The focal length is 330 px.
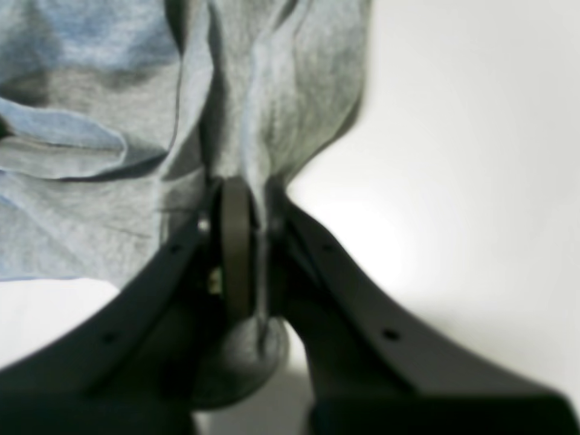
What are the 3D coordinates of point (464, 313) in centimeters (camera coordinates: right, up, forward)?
(6.3, -3.5, 12.9)

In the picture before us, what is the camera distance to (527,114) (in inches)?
5.65

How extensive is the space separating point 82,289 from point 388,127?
6.13 inches

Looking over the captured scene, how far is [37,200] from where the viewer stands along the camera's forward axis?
0.126 metres

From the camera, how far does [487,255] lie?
0.133 metres

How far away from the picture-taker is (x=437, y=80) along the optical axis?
0.154 m

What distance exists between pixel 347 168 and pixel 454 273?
0.059 meters

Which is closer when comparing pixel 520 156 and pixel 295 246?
pixel 295 246

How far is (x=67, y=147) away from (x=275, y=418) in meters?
0.138

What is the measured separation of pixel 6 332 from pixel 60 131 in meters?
0.109

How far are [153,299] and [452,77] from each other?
0.503ft

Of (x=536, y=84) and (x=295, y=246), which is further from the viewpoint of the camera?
(x=536, y=84)

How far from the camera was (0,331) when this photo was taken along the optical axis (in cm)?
15.3

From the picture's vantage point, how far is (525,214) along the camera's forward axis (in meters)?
0.134

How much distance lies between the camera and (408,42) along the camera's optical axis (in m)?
0.160

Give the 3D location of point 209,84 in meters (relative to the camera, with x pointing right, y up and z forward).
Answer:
(-0.031, 0.051, 0.124)

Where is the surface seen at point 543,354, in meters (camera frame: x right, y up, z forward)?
(0.087, -0.047, 0.123)

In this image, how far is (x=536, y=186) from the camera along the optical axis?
136 mm

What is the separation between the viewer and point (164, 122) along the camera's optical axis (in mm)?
129
